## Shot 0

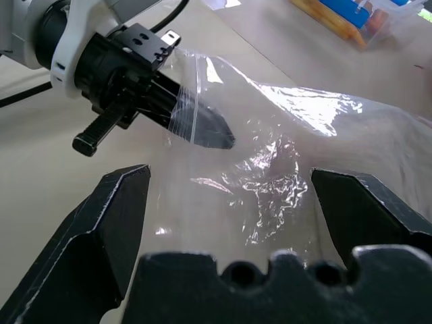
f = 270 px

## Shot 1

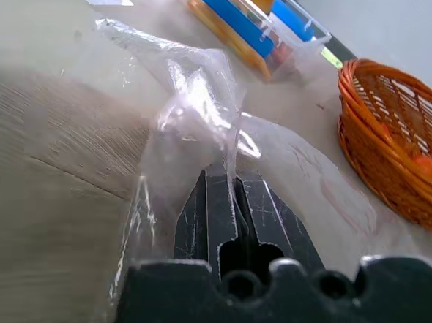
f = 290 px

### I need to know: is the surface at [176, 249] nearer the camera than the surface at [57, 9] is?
yes

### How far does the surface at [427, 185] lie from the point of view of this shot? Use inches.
The surface at [427, 185] sits about 10.0 inches away.

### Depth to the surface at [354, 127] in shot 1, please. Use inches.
Looks like 11.7 inches.

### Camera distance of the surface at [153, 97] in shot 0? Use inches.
Estimated at 6.5 inches.

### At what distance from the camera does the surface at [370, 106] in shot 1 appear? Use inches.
I'd say 16.0 inches.

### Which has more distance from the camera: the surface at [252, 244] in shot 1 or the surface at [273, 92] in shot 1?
The surface at [273, 92] in shot 1 is further.

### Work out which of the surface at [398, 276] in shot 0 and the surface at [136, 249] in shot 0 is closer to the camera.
That would be the surface at [398, 276] in shot 0.

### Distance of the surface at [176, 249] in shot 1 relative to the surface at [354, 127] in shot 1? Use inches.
About 11.1 inches apart.

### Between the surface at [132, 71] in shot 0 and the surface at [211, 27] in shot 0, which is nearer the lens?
the surface at [132, 71] in shot 0

